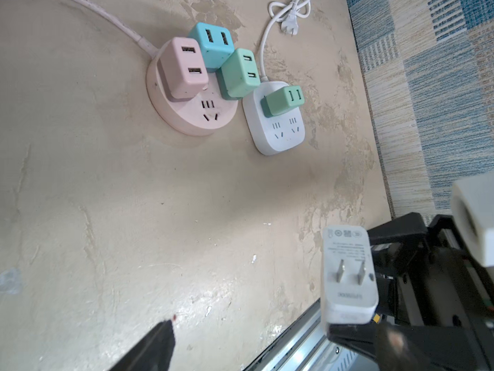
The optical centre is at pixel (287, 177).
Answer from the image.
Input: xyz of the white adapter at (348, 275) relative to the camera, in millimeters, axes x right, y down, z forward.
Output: (46, 61, 149)
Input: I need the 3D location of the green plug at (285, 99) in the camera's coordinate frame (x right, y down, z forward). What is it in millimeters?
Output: (13, -88, 303)
